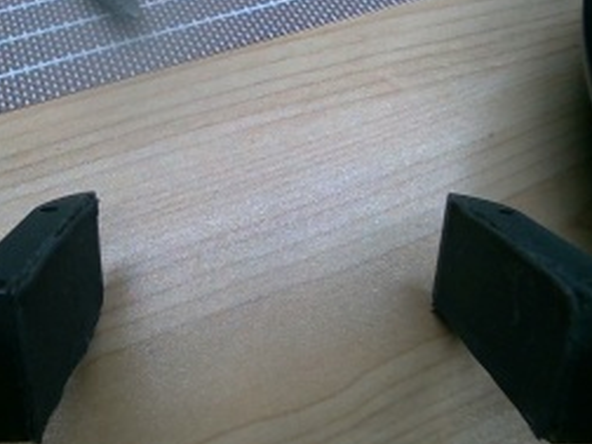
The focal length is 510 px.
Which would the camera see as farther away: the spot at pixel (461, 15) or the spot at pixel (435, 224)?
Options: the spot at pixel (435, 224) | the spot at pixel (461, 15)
the spot at pixel (461, 15)
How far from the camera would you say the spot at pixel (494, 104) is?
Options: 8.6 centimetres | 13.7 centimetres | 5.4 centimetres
13.7 centimetres
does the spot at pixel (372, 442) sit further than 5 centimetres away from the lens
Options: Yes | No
Yes
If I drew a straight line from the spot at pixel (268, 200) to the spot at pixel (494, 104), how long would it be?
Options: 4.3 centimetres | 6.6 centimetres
6.6 centimetres
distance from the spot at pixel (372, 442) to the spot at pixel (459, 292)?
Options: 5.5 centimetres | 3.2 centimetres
3.2 centimetres
